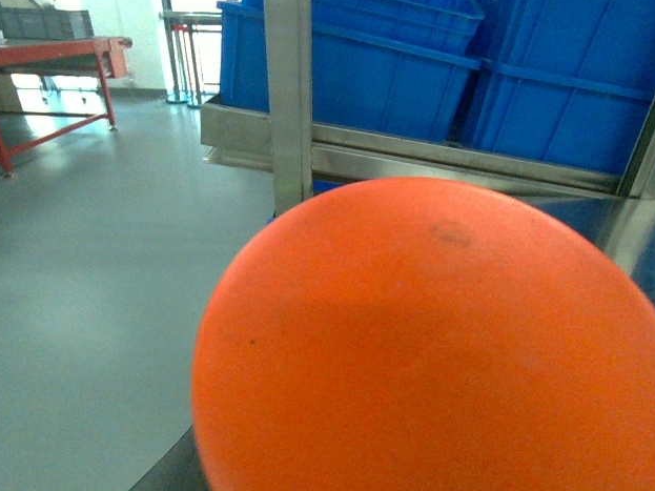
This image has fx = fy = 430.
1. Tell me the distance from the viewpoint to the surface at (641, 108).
0.736m from the camera.
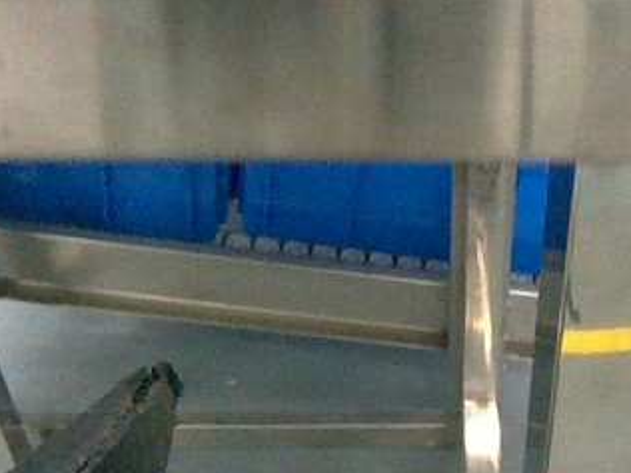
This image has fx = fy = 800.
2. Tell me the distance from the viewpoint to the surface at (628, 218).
0.193m from the camera.
